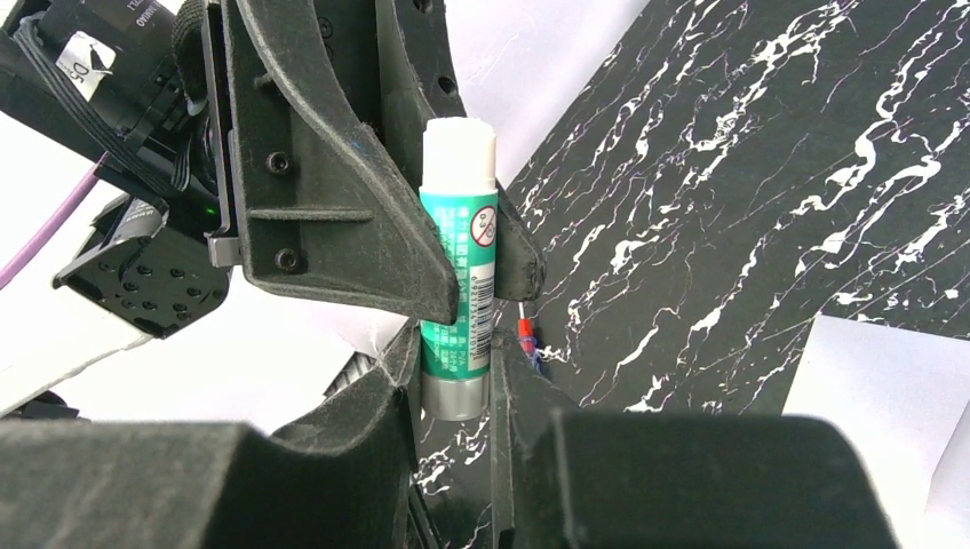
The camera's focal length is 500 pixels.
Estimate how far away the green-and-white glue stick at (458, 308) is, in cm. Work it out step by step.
True span ≈ 7.5 cm
Opposite edges: (458, 118), (458, 420)
Apparent span = 420 - 118 = 302 px
Depth = focal length × true span / apparent span = 500 × 7.5 / 302 = 12.4 cm
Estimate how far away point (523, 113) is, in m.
0.740
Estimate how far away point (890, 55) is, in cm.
41.6
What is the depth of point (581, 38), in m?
0.725
